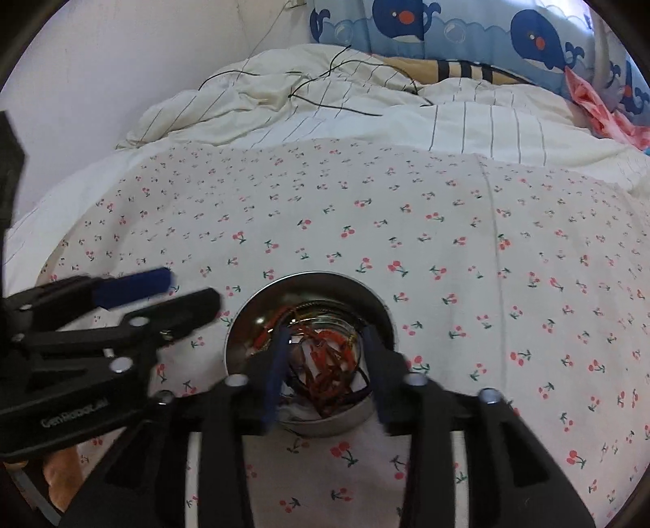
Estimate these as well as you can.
Query: How much distance separates the camera from point x=278, y=347?
Result: Approx. 0.100 metres.
Query: Work out how far point x=229, y=84 is from the camera's viewpoint.
Result: Approx. 0.524 metres.
Query: what depth is point x=339, y=115 at
Result: Approx. 0.461 metres.
Query: What depth does the camera see point x=534, y=340 at?
Result: Approx. 0.130 metres.
Query: Depth reading at point x=292, y=290?
Result: Approx. 0.170 metres.
Query: Which is at less depth: point x=312, y=78 or point x=357, y=304?
Result: Point x=357, y=304.
